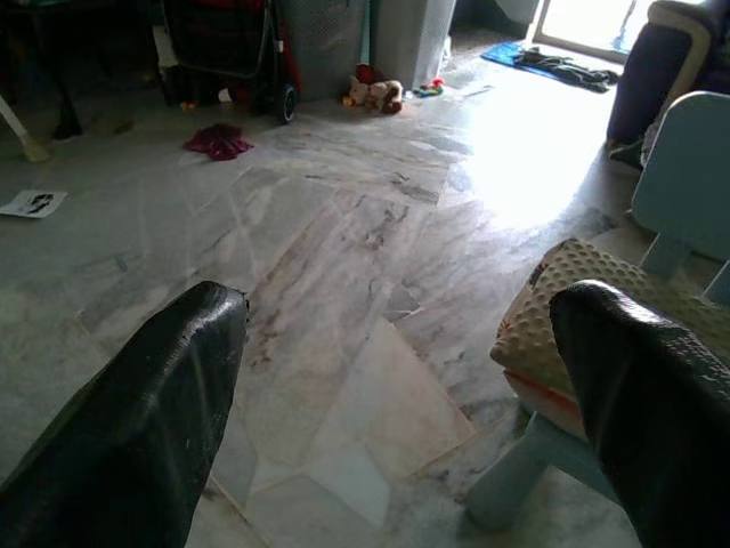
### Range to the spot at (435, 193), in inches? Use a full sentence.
The range from the camera to the spot at (435, 193) is 60.4 in.

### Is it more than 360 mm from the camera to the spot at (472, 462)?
yep

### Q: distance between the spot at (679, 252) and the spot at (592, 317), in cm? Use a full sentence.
Between the spot at (679, 252) and the spot at (592, 317), the distance is 71.0 cm.

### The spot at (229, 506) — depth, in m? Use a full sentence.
The spot at (229, 506) appears at a camera distance of 0.803 m.

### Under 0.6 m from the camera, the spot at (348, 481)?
nope

